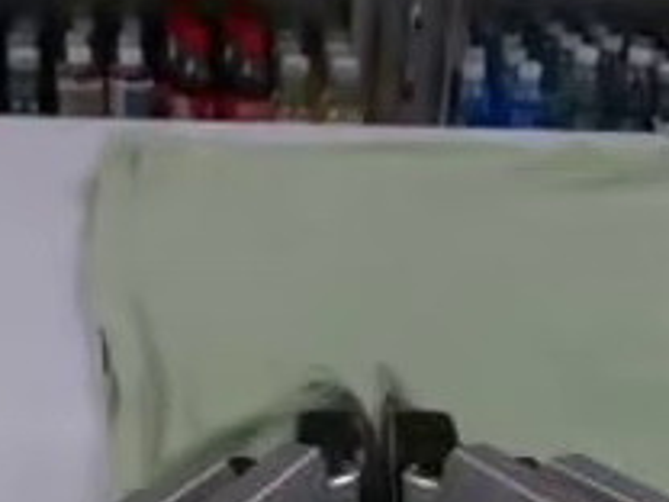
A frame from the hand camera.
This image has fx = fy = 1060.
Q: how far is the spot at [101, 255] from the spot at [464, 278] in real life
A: In the real scene, the spot at [464, 278] and the spot at [101, 255] are separated by 15.9 cm, point to point.
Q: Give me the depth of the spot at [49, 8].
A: The distance between the lens and the spot at [49, 8] is 157.0 cm.
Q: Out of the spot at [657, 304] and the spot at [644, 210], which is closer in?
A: From the camera's viewpoint, the closer of the spot at [657, 304] and the spot at [644, 210] is the spot at [657, 304].
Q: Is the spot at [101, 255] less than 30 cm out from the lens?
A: No.
